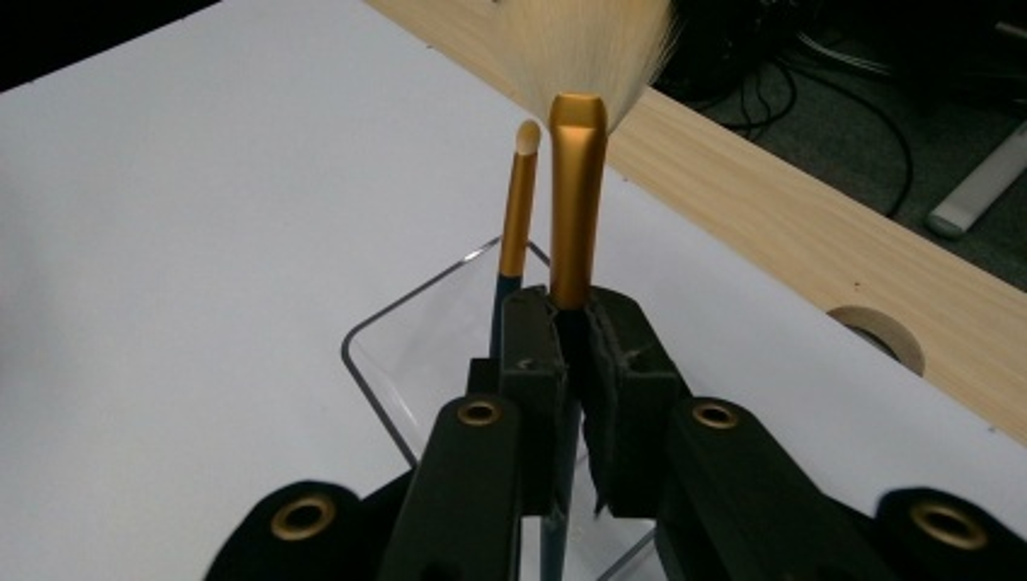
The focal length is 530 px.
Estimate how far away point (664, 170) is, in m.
0.34
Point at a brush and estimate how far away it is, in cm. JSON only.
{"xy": [526, 144], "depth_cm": 13.6}
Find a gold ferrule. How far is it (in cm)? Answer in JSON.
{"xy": [575, 114], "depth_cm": 8.6}
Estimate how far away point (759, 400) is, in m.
0.23
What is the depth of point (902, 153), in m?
1.25
